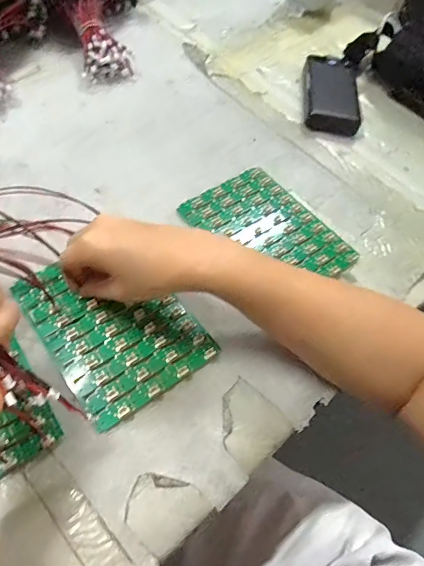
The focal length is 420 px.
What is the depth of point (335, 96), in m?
0.582
